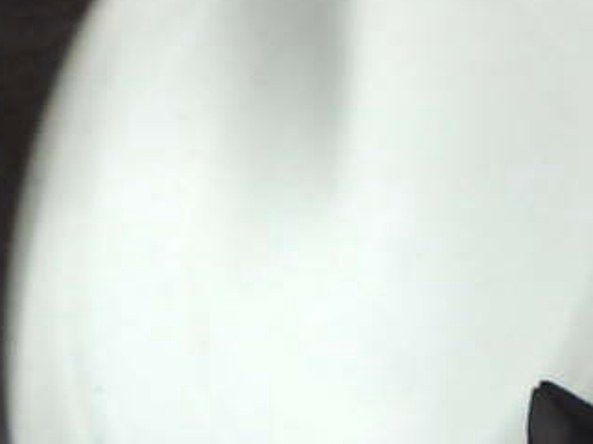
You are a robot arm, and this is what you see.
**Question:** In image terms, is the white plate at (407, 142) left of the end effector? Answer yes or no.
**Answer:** no

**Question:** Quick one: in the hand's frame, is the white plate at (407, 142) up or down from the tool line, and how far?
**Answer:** It's 21 millimeters up in the gripper's frame.

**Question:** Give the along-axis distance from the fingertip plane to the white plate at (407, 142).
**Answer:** 70 millimeters or so.

